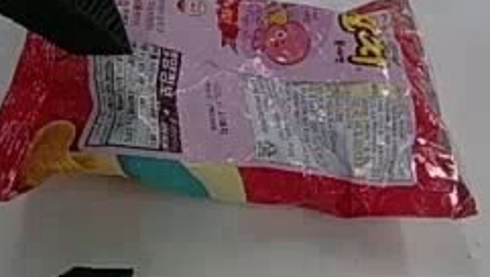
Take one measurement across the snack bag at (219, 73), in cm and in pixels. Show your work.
Actual size ≈ 21.8 cm
Edges: (19, 64), (429, 84)
Size in pixels = √((429 - 19)² + (84 - 64)²) = 410 px
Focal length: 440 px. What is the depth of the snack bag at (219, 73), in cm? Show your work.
Depth = focal length × actual size / size in pixels = 440 × 21.8 / 410 = 23.4 cm
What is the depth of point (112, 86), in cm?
19.3
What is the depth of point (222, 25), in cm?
23.5
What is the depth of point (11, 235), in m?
0.188
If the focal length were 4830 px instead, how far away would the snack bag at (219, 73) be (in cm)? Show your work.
Depth = focal length × actual size / size in pixels = 4830 × 21.8 / 410 = 256.8 cm
